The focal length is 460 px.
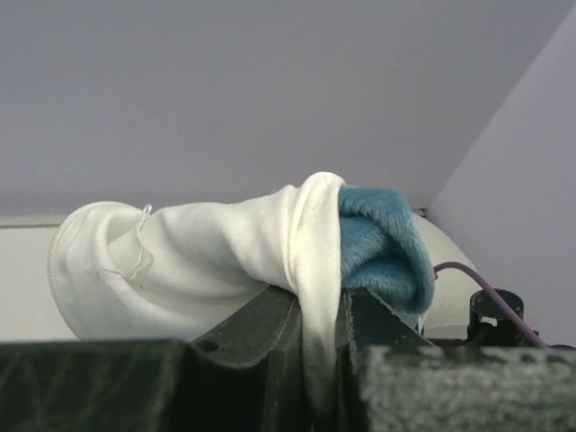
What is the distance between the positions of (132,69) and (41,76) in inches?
4.49

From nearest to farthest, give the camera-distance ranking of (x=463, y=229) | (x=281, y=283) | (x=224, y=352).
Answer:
1. (x=224, y=352)
2. (x=281, y=283)
3. (x=463, y=229)

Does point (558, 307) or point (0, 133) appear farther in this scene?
point (558, 307)

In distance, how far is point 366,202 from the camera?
118 millimetres

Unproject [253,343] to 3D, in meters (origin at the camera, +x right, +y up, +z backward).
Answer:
(-0.005, -0.021, -0.077)

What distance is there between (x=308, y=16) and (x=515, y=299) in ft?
1.645

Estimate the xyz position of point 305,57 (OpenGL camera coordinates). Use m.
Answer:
(0.031, 0.262, -0.745)

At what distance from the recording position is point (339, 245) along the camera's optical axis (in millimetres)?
108

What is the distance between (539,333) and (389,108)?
579 millimetres

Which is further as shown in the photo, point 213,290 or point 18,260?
point 18,260

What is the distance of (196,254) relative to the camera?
0.132 meters

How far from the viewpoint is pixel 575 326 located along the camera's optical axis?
847mm

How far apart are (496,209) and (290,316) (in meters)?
1.046

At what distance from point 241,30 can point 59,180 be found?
1.282 ft

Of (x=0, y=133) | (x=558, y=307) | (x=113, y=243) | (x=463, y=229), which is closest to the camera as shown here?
(x=113, y=243)

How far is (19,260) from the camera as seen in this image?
738 mm

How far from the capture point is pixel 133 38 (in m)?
0.638

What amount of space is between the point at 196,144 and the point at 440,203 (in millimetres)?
678

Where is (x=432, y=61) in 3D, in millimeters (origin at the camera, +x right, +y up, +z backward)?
(277, 295, -832)

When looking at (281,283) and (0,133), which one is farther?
(0,133)

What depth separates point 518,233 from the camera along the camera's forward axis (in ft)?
3.156

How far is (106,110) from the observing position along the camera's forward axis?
716 mm

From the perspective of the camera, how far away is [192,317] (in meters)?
0.140
